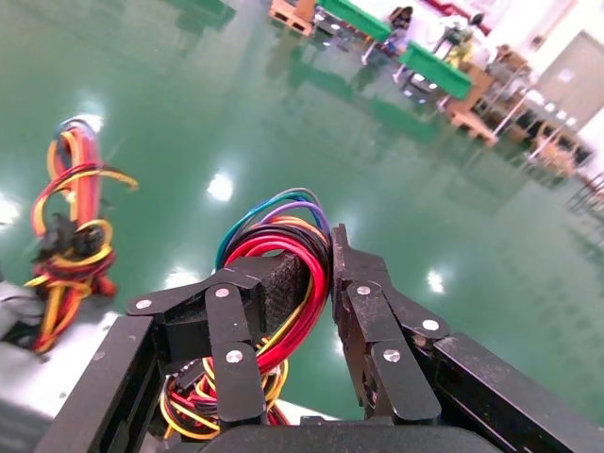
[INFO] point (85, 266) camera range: 23.6 centimetres
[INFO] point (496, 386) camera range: 8.3 centimetres
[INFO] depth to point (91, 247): 23.4 centimetres
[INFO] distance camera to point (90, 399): 7.8 centimetres
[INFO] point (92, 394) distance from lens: 7.9 centimetres
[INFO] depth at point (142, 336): 9.7 centimetres
